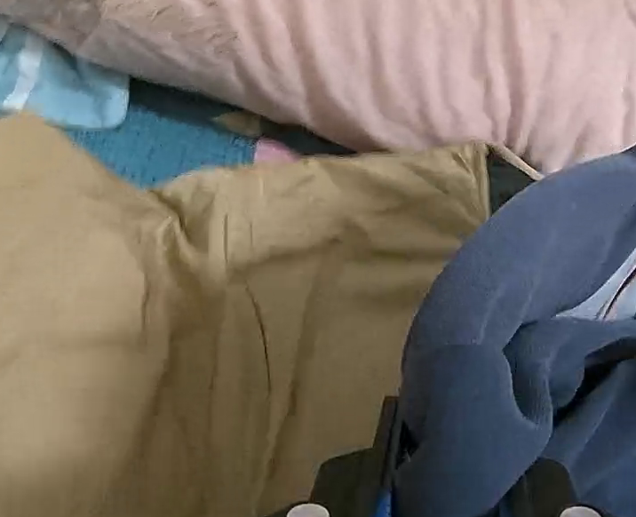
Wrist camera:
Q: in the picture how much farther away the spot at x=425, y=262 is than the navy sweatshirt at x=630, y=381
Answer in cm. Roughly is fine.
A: roughly 16cm
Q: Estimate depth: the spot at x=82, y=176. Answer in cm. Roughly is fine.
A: roughly 21cm
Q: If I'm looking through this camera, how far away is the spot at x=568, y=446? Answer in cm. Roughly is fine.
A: roughly 14cm
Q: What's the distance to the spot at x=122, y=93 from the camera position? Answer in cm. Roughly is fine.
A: roughly 34cm
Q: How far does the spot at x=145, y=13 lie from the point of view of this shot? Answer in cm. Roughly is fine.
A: roughly 28cm
